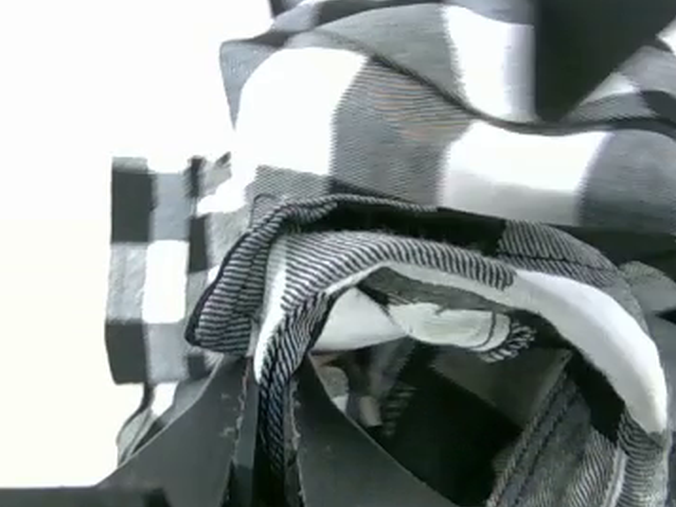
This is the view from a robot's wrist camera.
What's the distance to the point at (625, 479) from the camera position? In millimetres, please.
156 mm

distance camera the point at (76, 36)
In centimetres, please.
40.7 cm

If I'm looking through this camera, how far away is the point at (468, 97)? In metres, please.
0.197 m

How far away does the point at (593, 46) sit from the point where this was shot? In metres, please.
0.167 m

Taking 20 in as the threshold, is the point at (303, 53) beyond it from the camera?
no

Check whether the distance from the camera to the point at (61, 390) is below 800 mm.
yes

